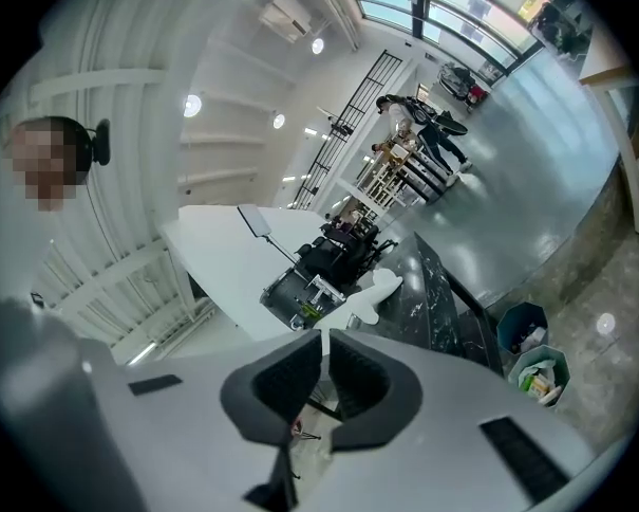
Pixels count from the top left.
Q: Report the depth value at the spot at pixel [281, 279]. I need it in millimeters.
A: 2015
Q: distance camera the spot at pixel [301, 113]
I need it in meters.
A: 4.448
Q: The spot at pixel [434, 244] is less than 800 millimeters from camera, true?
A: nope
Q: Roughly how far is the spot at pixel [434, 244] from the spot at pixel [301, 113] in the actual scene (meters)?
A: 5.956
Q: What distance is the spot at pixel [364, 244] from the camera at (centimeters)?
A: 223.8
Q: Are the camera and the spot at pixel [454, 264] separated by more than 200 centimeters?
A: nope
